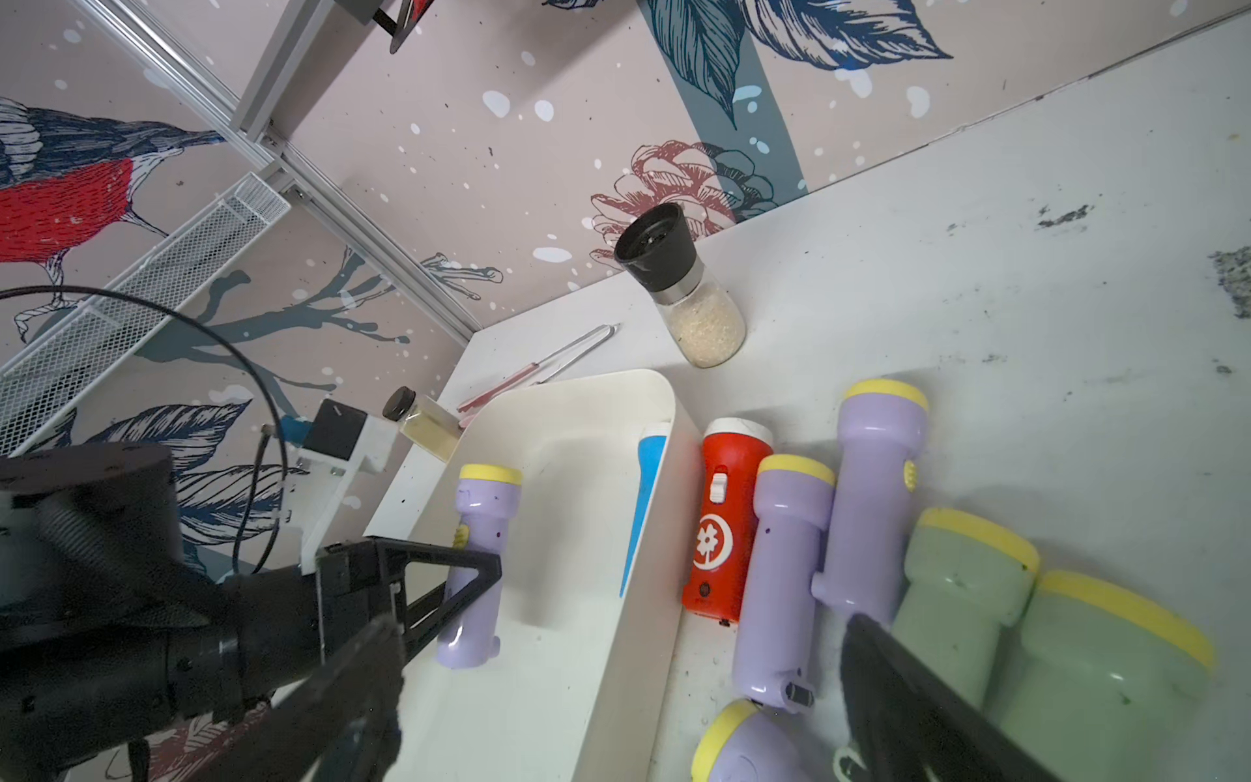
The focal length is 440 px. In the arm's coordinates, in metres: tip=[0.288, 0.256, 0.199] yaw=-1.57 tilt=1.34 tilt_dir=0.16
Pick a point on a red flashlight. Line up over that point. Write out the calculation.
Red flashlight: pixel (724, 528)
Spot straight below the gripper: (846, 776)
Error right in the picture ≈ -0.026 m
Error up in the picture ≈ 0.108 m
Picture right, in the arm's axes = (cos(yaw), sin(yaw)) = (cos(-1.57), sin(-1.57)) = (0.001, -1.000)
Picture up, in the arm's axes = (-sin(yaw), cos(yaw)) = (1.000, 0.001)
Move = error right × picture right + error up × picture up = -0.026 × (0.001, -1.000) + 0.108 × (1.000, 0.001) = (0.108, 0.026) m
New position = tip + move = (0.288, 0.256) + (0.108, 0.026) = (0.396, 0.282) m
Distance to move = √(0.108² + 0.026²) = 0.111 m
Lined up to begin with (within 0.02 m)? 0.111 ≥ 0.02, so no
